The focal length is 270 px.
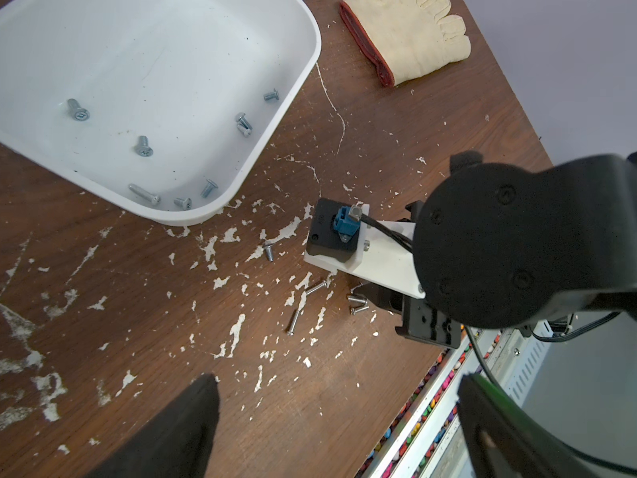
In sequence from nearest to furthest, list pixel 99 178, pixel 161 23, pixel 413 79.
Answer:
pixel 99 178
pixel 161 23
pixel 413 79

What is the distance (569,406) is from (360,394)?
0.369 m

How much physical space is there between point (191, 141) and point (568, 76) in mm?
661

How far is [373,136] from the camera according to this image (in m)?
0.348

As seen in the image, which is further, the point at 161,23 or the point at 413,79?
the point at 413,79

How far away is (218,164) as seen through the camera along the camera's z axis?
0.263m

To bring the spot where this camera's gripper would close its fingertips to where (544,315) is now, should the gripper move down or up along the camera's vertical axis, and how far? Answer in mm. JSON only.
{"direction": "up", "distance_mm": 29}

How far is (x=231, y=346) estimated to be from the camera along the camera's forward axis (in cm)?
24.0

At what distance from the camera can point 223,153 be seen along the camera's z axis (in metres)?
0.267

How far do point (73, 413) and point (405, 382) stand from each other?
0.286m

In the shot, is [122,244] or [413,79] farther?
[413,79]

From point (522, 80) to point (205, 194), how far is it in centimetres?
64.8

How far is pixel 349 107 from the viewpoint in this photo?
0.343m

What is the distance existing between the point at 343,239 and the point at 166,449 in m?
0.121

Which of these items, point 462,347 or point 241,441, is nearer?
point 241,441

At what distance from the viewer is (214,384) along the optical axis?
9.7cm

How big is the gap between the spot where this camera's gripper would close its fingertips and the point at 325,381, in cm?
18.6

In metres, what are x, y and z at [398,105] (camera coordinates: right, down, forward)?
(0.117, -0.181, 0.378)

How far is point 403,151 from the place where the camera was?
14.31 inches

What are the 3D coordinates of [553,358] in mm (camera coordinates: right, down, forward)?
(366, 175, 395)

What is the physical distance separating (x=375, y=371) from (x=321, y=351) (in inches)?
2.60

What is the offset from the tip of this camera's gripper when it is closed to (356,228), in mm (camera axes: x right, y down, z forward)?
(17, -56, 67)

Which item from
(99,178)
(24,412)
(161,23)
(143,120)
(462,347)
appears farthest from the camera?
(462,347)

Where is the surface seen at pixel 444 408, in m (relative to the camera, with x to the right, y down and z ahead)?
(0.150, 0.187, 0.309)

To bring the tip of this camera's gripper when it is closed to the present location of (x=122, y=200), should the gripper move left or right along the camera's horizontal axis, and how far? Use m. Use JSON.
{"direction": "left", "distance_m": 0.126}

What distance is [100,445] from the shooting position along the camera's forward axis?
19.8 centimetres

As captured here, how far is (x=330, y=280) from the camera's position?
0.286m
